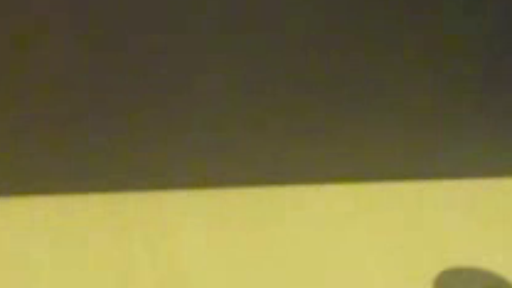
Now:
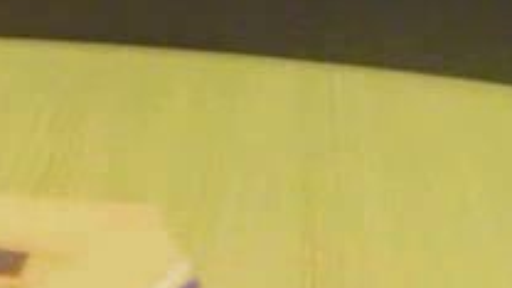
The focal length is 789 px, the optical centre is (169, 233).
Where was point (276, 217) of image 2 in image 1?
out of view
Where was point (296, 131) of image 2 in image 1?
out of view
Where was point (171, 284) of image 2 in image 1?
out of view
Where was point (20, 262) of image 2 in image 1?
out of view
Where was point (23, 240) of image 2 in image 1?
out of view
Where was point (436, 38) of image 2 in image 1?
[16, 163]
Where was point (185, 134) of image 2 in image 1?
out of view
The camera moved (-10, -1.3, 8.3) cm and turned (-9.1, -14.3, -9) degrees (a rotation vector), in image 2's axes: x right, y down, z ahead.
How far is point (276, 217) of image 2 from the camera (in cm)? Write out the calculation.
In image 1: out of view, so can't triangulate
Estimated depth ≈ 30.5 cm
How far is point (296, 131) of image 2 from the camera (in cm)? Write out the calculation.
In image 1: out of view, so can't triangulate
Estimated depth ≈ 35.0 cm
